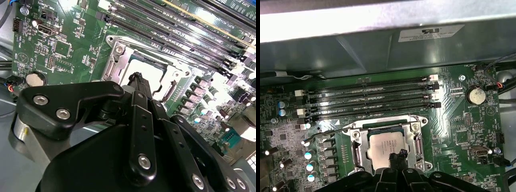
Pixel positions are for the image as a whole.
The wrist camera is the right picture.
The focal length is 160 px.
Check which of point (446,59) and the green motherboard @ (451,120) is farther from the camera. green motherboard @ (451,120)
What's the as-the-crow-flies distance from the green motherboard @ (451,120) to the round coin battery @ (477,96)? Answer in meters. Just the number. 0.042
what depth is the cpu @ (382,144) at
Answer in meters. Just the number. 0.184
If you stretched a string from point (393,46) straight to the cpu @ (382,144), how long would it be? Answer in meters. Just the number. 0.124
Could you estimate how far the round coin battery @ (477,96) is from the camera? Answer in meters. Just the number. 0.188
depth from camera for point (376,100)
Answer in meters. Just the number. 0.189
